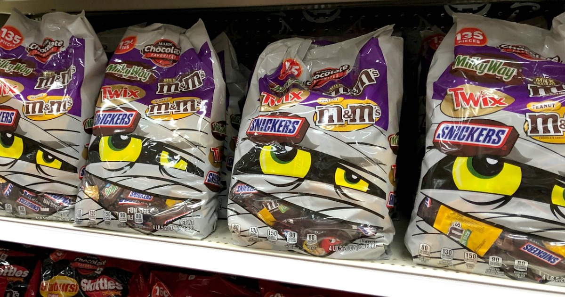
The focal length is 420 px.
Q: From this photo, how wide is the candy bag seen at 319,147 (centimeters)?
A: 25.9
